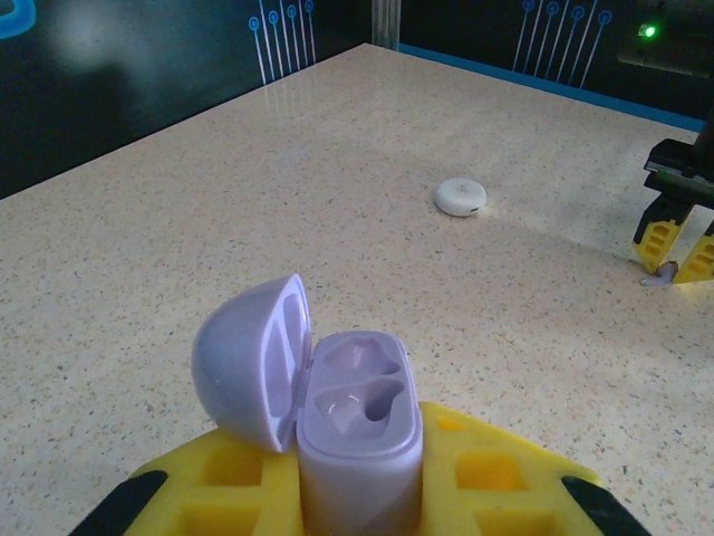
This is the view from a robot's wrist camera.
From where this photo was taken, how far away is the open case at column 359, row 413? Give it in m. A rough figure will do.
About 0.07 m.
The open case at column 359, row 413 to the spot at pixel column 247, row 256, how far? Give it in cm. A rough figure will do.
About 34 cm.
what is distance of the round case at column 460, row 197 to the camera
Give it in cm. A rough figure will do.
About 42 cm.
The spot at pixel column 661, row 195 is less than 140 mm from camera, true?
No.
